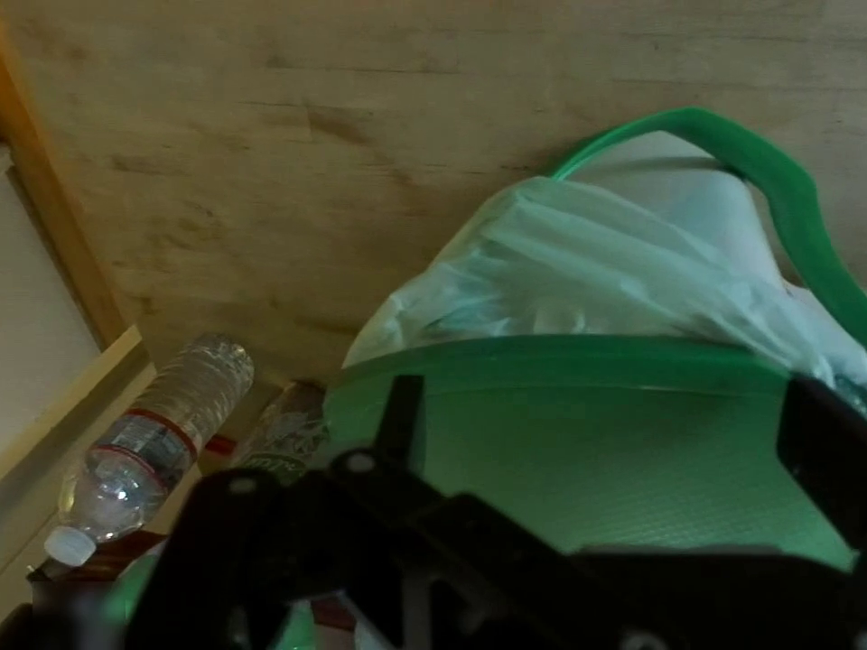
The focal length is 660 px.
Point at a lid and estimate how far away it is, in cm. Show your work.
Pixel: (69, 544)
Edge pixels: (50, 534), (88, 557)
Size in the image = √((88 − 50)² + (557 − 534)²) = 44 px
Actual size ≈ 2.8 cm
Distance = focal length × actual size ÷ size in the image = 660 × 2.8 ÷ 44 = 42.0 cm
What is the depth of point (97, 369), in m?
0.96
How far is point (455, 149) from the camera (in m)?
0.41
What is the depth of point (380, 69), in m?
0.39
